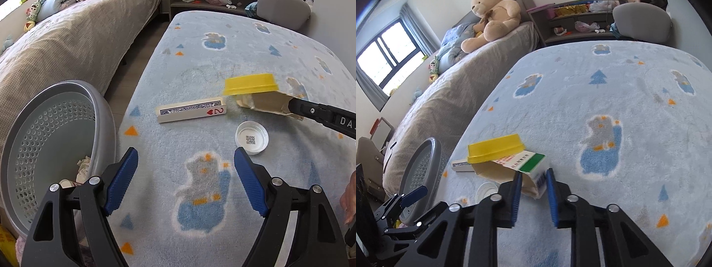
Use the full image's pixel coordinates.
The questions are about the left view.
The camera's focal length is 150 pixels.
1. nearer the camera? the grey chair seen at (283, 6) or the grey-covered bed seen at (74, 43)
That's the grey-covered bed.
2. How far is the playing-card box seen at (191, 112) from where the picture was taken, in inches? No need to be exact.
Roughly 7 in.
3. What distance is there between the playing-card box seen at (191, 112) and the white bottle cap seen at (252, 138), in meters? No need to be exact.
About 0.08 m apart.
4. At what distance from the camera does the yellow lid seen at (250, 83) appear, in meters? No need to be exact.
Looks like 0.15 m.
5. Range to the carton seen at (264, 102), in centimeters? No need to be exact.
Depth: 16 cm.
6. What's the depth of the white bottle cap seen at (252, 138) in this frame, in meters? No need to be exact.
It's 0.17 m away.
